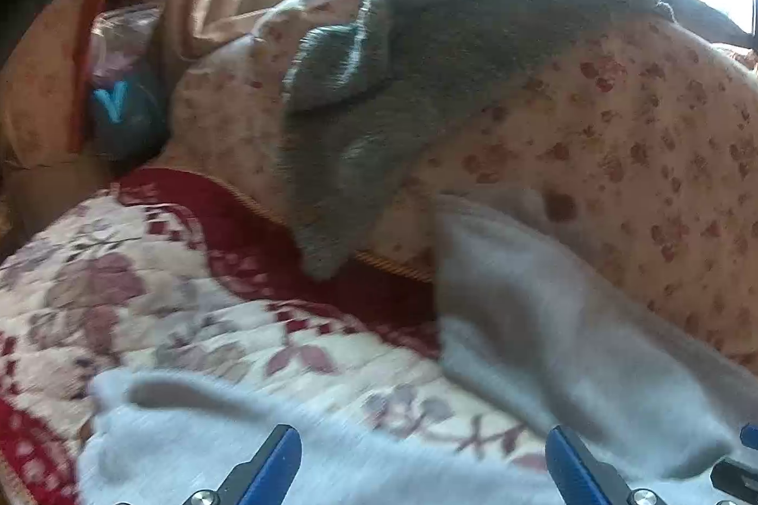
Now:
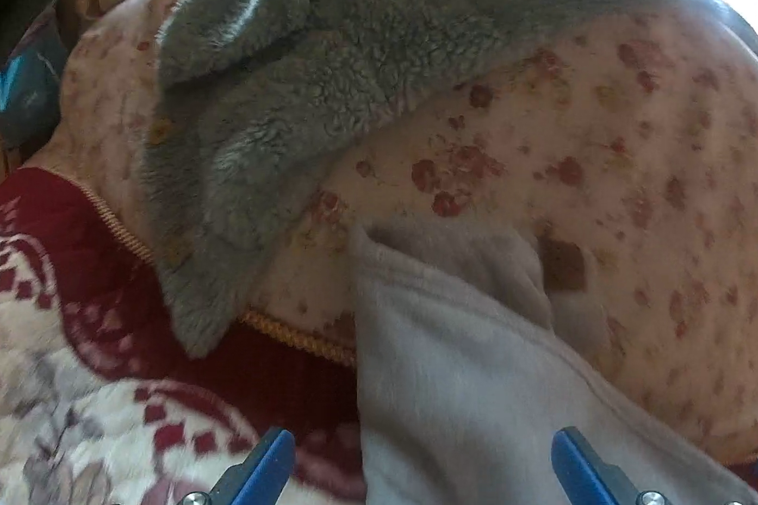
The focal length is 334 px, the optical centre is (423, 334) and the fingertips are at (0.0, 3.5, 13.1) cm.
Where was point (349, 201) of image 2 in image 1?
[426, 181]
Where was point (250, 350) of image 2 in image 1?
[360, 276]
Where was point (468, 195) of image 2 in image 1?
[499, 173]
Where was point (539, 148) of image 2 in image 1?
[539, 140]
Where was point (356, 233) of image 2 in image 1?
[433, 199]
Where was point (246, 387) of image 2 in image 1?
[356, 298]
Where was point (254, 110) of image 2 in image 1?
[365, 126]
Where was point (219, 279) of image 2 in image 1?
[340, 231]
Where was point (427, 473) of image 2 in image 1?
[485, 333]
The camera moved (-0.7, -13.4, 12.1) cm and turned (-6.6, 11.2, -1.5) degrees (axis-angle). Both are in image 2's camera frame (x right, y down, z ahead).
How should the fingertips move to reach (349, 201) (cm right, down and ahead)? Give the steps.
Match in image 1: (426, 181)
Lens distortion: too large to triangulate
Depth ≈ 23.4 cm
Right of the camera ≈ -5.6 cm
Down from the camera ≈ -10.0 cm
Offset = (right, down, depth) - fingertips = (-5.6, -10.0, 23.4) - (0.0, 3.5, 13.1) = (-5.6, -13.5, 10.3) cm
Between the fingers? no
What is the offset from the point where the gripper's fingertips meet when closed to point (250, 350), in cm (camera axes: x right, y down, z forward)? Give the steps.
Match in image 1: (360, 276)
Lens distortion: significant, but it mostly cancels in the depth
Corrected for the turn = (360, 276) rotated by (6.6, -11.2, 1.5) degrees = (288, 228)
Parallax in y = 228 - 350 = -122 px
Pixels from centre = 228 - 334 = -106 px
Depth = (focal length · move down - pixels from centre · move ahead) / parallax = (334 · (-13.4) - (-106) · 12.1) / (-122) = (-4475.6 - (-1282.6)) / (-122) = -3193 / (-122) = 26.2 cm
Right of the camera ≈ -15.0 cm
Down from the camera ≈ 1.4 cm
Offset = (right, down, depth) - fingertips = (-15.0, 1.4, 26.2) - (0.0, 3.5, 13.1) = (-15.0, -2.1, 13.1) cm
Between the fingers? no
